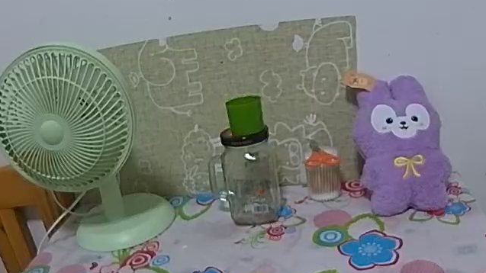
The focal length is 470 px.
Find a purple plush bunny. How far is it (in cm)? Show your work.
Position in the image: (407, 170)
Edges: (362, 154), (438, 139)
Apparent size = sqrt((438 - 362)^2 + (154 - 139)^2) = 77 px
True size: about 12.0 cm
Depth = focal length * true size / apparent size = 470 * 12.0 / 77 = 73.2 cm
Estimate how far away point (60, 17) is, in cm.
70.7
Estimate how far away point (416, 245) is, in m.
0.611
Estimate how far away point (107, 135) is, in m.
0.584
